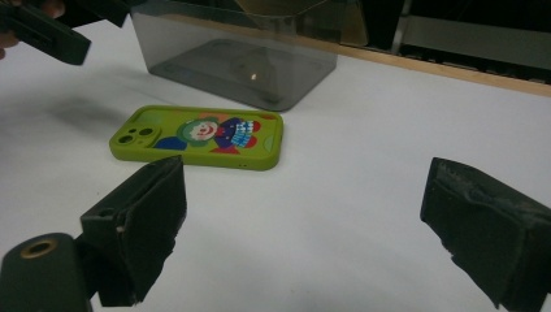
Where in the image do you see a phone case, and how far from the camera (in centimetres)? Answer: (198, 138), 25.7 cm
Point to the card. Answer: I can't spot any card.
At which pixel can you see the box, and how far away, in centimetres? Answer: (241, 44), 27.8 cm
